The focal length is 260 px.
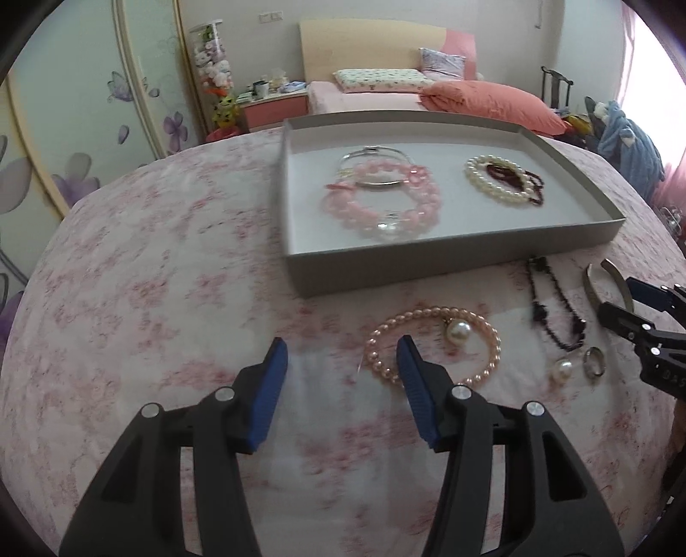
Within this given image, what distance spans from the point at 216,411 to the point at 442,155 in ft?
0.94

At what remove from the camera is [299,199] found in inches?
7.75

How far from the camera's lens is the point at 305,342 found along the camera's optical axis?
0.13 meters

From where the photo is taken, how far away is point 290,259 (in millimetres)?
119

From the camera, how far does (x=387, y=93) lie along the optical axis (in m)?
1.35

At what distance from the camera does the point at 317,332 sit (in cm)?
13.3

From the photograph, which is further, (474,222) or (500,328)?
(474,222)

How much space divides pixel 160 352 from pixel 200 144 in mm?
2133

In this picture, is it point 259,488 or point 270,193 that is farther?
point 270,193

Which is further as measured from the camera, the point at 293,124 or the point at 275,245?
the point at 293,124

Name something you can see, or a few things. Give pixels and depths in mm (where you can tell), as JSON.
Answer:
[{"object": "pink pearl bracelet", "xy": [433, 342]}, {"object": "big pearl earring", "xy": [458, 330], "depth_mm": 125}]

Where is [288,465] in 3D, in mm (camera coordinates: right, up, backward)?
(-23, -81, -93)

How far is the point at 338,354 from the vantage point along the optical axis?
4.92 inches

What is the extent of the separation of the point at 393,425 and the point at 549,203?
0.832 feet

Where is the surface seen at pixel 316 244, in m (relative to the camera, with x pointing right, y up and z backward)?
(-0.016, 0.023, -0.167)

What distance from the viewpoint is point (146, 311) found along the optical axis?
0.14 meters

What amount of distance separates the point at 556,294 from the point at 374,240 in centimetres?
13.6

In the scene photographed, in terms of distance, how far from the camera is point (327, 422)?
10.5cm
